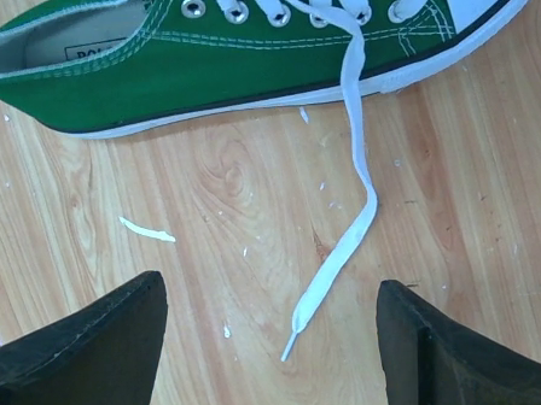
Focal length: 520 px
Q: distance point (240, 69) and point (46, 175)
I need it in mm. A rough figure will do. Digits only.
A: 137
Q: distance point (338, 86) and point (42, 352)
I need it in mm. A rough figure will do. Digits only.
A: 184
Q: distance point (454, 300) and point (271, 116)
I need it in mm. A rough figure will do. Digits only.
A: 136
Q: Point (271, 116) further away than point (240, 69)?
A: Yep.
